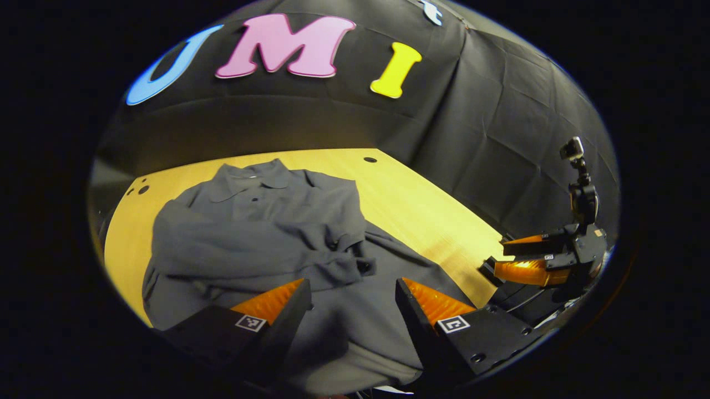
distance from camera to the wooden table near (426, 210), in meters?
0.451
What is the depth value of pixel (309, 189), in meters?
0.399
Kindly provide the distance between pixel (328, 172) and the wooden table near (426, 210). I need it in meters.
0.311
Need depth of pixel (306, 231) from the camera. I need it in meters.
0.261
